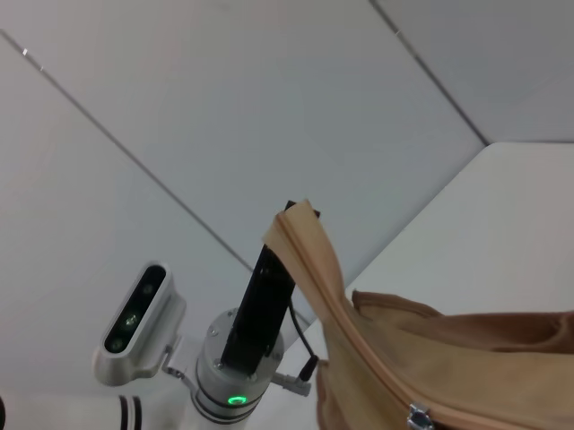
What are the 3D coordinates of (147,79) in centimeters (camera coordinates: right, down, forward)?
(-21.3, -20.1, 80.1)

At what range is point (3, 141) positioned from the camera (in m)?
0.777

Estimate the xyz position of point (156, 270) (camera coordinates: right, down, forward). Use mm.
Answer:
(-109, 43, 433)

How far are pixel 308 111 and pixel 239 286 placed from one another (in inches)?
11.97

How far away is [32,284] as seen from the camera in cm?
81.9

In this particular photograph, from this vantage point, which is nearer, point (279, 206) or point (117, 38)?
point (117, 38)

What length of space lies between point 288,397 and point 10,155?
0.525 m

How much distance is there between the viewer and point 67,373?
2.798ft

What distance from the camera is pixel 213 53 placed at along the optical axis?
0.813 m

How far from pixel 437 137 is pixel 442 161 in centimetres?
4.3

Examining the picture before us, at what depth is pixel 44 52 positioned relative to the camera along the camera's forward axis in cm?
76.7

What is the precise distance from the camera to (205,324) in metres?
0.887

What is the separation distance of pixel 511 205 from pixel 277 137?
358 mm

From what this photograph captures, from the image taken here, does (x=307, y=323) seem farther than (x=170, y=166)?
Yes

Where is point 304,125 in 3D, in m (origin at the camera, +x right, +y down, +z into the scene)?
(0.018, -0.144, 0.862)

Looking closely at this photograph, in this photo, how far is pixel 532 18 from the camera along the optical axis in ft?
2.096

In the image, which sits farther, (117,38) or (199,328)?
(199,328)

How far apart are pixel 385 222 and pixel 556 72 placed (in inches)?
13.99

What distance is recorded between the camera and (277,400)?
78.7 cm

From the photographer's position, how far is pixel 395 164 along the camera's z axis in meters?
0.906

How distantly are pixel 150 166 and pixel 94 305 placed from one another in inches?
9.15
